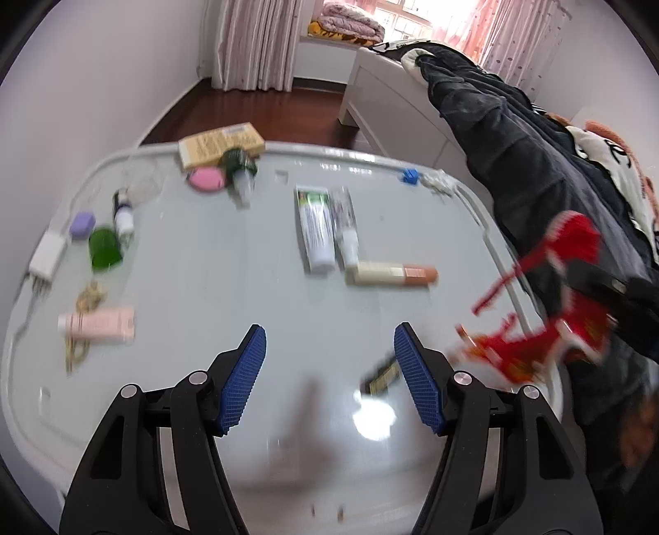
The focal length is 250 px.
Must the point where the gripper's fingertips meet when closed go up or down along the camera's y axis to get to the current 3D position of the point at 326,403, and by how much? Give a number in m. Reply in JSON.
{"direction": "down", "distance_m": 0.062}

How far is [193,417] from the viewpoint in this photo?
5.5 centimetres

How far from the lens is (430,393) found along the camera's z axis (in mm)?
73

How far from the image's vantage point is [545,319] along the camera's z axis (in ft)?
0.92

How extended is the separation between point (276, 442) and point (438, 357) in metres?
0.12

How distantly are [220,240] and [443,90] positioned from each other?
568mm

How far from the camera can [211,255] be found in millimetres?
213

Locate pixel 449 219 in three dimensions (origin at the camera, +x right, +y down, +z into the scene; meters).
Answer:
(0.164, -0.068, 0.322)

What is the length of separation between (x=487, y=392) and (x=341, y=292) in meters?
0.16

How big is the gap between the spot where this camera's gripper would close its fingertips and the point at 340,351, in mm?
66

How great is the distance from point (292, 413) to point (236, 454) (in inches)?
2.02

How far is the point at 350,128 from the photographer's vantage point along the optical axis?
1275mm

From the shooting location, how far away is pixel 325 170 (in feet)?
1.05

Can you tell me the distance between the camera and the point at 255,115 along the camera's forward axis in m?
1.19

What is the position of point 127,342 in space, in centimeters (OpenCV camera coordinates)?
(-16.3, 5.9, 14.7)

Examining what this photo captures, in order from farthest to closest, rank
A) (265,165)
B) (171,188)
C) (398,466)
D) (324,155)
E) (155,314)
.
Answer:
(324,155)
(265,165)
(171,188)
(155,314)
(398,466)

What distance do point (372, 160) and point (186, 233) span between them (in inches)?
10.72

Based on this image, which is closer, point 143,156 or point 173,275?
point 173,275

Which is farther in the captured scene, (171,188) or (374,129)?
(374,129)

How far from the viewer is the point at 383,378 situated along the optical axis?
179 mm

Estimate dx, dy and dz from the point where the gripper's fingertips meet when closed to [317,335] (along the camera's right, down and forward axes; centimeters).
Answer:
(-1.1, 1.8, 6.3)

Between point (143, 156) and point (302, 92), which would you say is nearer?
point (143, 156)

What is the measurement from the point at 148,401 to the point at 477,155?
1.778 ft

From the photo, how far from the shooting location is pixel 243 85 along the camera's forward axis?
4.384ft

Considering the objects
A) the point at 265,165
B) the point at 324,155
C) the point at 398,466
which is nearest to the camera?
the point at 398,466

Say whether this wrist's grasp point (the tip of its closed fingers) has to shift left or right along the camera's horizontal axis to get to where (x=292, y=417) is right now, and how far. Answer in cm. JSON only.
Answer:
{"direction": "left", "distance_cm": 2.7}

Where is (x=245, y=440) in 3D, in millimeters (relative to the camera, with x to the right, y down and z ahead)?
(-58, 116, 134)
